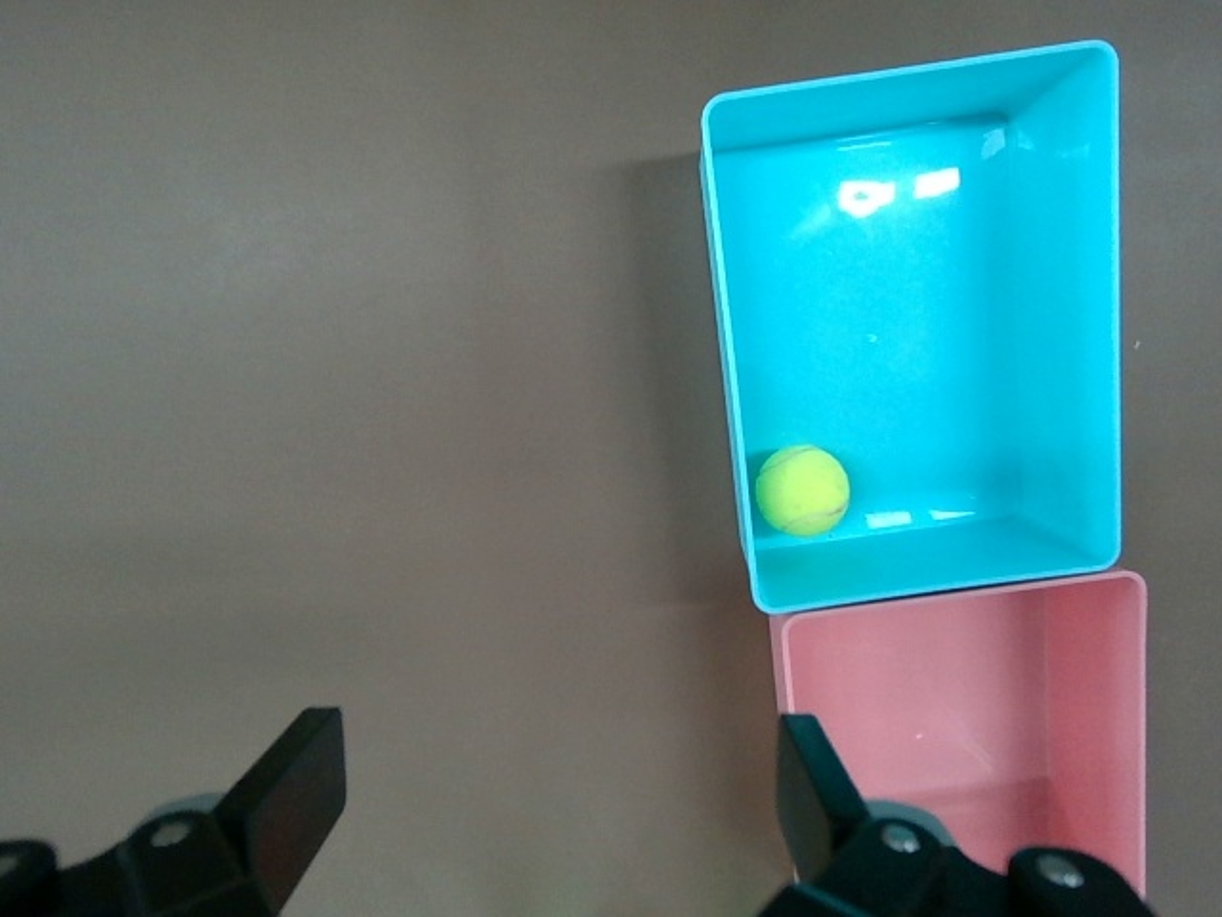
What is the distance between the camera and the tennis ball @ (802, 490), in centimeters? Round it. 51cm, roughly.
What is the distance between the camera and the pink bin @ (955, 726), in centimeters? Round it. 61cm, roughly.
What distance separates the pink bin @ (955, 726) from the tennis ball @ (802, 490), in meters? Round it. Roughly 0.27m in a straight line.
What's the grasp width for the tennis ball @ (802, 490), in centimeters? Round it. Something like 6cm.
